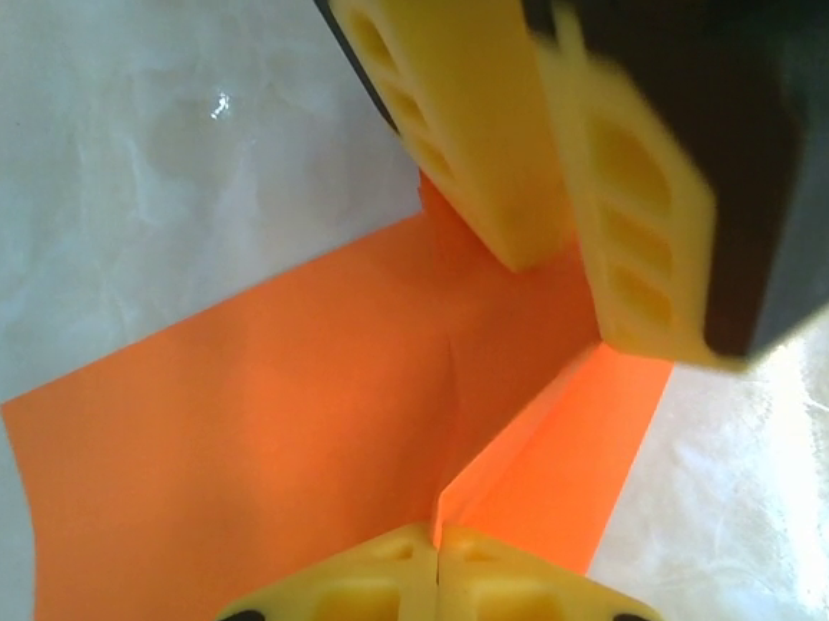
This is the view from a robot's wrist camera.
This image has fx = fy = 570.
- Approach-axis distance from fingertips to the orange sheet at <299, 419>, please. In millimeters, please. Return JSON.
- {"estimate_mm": 35}
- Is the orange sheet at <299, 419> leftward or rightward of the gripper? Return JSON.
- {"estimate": "left"}
